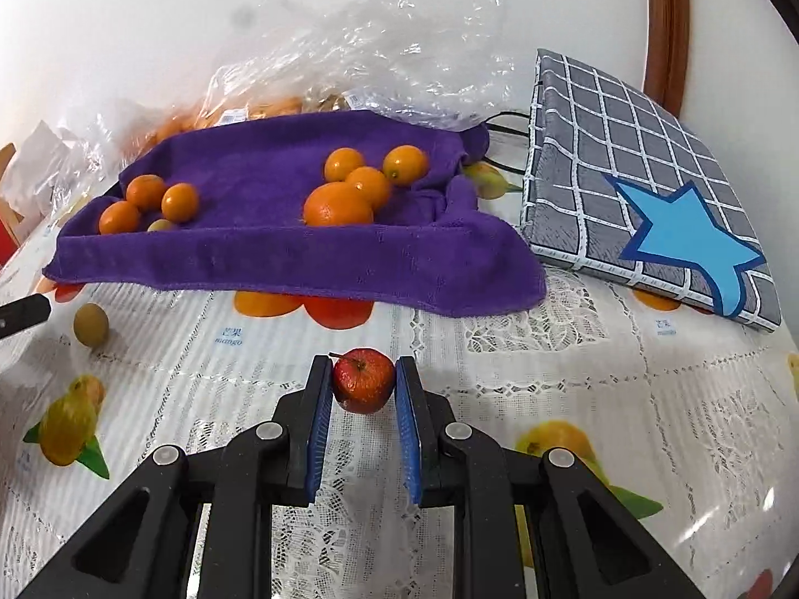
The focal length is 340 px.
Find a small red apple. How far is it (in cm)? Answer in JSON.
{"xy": [364, 379], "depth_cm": 10.8}
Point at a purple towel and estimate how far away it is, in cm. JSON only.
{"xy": [297, 257], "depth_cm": 17.7}
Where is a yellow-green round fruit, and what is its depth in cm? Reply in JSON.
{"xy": [90, 324], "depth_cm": 16.3}
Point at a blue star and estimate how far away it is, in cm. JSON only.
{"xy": [650, 213], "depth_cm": 18.4}
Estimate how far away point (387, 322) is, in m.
0.17
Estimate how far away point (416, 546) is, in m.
0.09
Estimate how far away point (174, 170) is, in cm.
33.7
